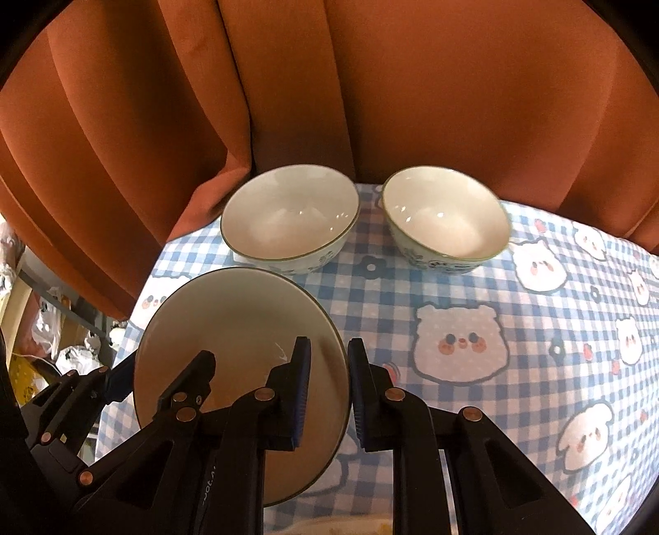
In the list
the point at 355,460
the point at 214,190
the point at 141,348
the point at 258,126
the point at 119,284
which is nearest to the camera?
the point at 141,348

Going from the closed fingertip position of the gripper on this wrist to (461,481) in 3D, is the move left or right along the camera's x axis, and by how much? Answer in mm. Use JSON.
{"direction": "right", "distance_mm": 37}

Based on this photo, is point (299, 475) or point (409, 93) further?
point (409, 93)

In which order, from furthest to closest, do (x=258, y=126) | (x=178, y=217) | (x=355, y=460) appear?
(x=178, y=217) → (x=258, y=126) → (x=355, y=460)

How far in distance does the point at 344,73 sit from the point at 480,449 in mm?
293

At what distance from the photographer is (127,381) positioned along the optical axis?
10.7 cm

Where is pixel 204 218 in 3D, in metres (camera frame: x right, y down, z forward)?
(-0.162, -0.084, 0.300)

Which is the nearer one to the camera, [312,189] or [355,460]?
[355,460]

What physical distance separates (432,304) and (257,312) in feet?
0.55

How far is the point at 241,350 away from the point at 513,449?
0.14 metres

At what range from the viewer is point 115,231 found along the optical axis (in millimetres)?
350

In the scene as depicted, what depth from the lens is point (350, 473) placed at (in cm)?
15.7

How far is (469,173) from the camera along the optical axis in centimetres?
27.7

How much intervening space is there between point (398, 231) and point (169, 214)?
365 millimetres

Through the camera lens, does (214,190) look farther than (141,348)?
Yes

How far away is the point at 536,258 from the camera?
0.798 ft

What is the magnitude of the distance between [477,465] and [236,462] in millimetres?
61

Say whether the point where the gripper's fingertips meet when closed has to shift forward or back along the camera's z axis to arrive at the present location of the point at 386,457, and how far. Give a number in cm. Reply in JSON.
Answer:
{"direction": "forward", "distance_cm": 3.2}

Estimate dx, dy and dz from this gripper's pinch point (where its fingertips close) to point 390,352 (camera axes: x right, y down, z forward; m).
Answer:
(0.053, 0.024, 0.080)

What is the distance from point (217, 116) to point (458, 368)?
0.34m

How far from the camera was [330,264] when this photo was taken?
0.26 meters

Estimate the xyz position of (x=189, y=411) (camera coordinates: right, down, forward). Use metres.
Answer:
(-0.043, 0.041, 0.063)

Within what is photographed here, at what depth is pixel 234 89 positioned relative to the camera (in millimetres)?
188

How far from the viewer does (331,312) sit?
0.768 ft

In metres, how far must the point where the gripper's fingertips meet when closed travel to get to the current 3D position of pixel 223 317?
0.07

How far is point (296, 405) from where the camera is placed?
0.07 m

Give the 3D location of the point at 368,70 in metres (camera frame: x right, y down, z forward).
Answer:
(0.041, -0.210, 0.185)
